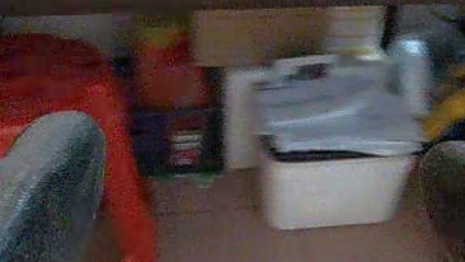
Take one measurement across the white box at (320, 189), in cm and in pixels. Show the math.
Actual size ≈ 30.1 cm
Endpoints: (260, 185), (401, 196)
Size in the image = sqrt((401 - 260)^2 + (196 - 185)^2) = 141 px
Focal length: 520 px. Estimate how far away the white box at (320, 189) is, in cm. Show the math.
Depth = focal length * actual size / size in the image = 520 * 30.1 / 141 = 111.0 cm
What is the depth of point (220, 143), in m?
1.242
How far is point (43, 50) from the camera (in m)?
0.858
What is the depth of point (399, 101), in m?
1.084
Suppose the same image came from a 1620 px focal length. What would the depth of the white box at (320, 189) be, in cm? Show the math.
Depth = focal length * actual size / size in the image = 1620 * 30.1 / 141 = 345.8 cm
